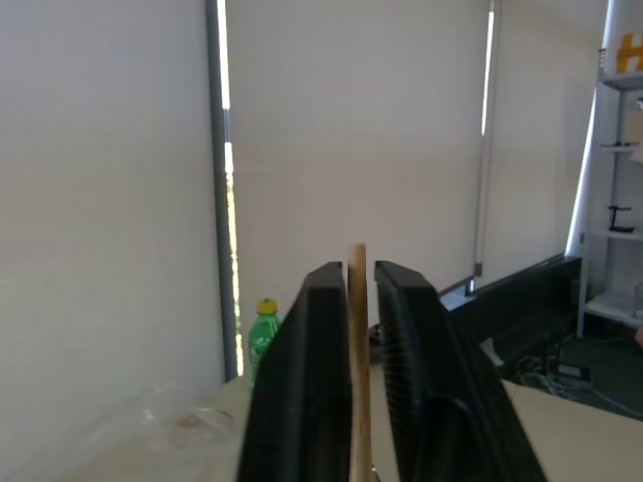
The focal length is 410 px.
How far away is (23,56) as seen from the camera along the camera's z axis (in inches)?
24.27

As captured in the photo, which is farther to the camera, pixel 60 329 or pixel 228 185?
pixel 228 185

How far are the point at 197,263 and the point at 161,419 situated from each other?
379mm

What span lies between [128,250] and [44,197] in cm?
16.2

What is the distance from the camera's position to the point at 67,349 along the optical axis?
2.248 ft

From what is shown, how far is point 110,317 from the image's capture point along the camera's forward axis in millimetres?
738

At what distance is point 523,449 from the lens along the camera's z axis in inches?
2.32

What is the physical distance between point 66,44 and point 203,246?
430mm

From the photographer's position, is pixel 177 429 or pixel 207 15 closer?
pixel 177 429

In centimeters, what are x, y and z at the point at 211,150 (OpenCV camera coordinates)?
(-23.3, -19.0, 86.6)

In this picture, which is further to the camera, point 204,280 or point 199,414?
point 204,280

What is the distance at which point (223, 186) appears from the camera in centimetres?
90.0

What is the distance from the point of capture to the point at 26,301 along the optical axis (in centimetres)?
63.9

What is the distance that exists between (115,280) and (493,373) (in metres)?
0.789

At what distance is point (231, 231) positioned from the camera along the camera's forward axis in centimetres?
93.4

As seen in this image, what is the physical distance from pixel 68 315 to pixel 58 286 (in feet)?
0.172

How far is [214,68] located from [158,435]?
68.6 cm

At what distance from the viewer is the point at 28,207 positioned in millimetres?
638

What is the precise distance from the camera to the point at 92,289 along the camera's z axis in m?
0.715

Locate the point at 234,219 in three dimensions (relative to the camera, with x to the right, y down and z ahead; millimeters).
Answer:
(-197, -49, 939)

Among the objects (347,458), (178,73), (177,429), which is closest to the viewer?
(347,458)

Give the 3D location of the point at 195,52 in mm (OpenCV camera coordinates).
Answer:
(-250, -376, 814)

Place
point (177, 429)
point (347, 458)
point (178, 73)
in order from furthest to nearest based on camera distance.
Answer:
point (178, 73) → point (177, 429) → point (347, 458)
